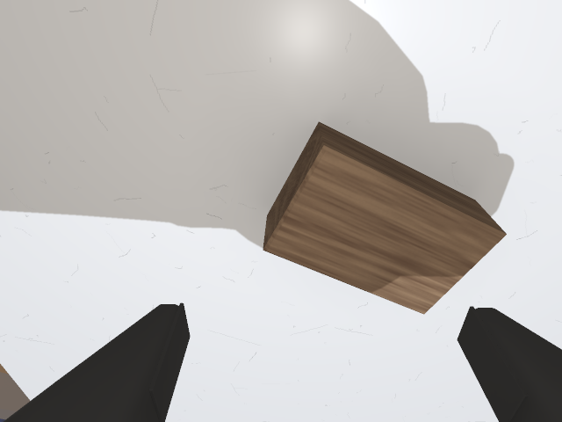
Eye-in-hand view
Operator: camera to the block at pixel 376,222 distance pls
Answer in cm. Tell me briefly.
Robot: Approximately 11 centimetres.
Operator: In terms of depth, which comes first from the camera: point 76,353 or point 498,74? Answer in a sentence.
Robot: The closer one is point 498,74.
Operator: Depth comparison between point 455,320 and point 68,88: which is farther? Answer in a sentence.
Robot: It's point 455,320.
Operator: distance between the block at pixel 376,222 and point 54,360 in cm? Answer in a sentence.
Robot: They're about 19 centimetres apart.
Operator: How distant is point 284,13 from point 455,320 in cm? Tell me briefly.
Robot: Around 15 centimetres.
